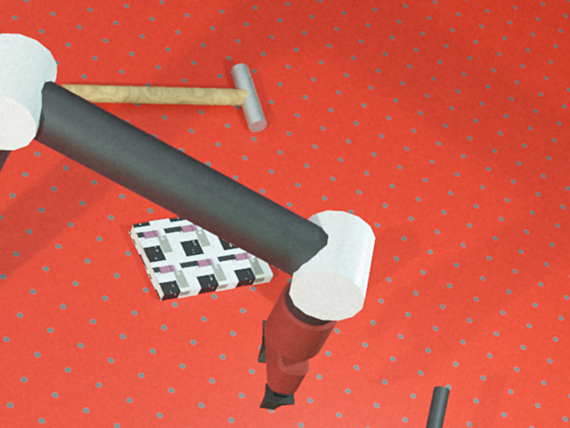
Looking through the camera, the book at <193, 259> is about 2.5 meters away.
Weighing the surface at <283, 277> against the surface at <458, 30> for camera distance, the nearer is the surface at <283, 277>.
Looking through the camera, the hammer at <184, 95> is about 2.6 meters away.
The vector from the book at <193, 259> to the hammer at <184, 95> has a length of 0.3 meters.
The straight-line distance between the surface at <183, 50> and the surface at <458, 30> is 0.5 meters.
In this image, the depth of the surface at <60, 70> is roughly 2.6 meters.
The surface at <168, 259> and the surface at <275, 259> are 0.6 meters apart.
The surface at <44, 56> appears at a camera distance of 1.8 meters.
